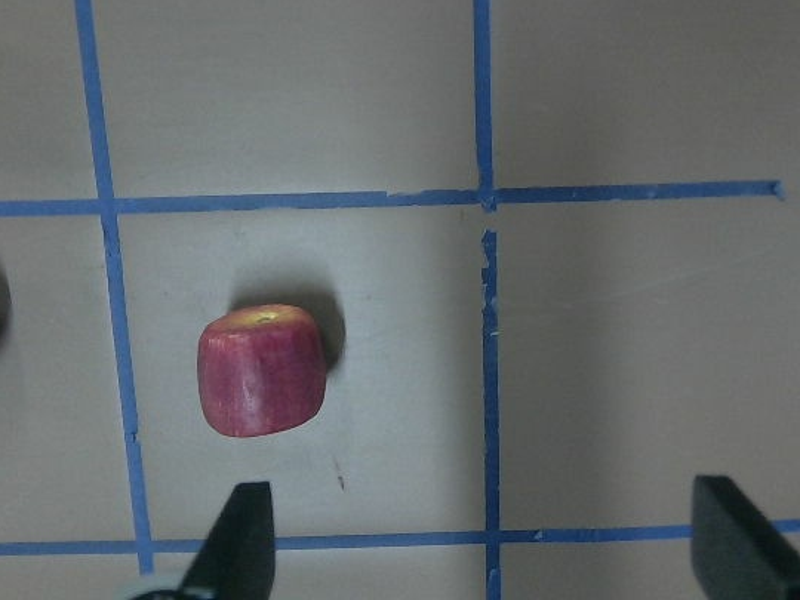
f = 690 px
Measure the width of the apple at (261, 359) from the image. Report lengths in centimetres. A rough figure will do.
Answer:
7 cm
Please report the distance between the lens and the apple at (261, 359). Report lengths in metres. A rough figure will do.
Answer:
0.38 m
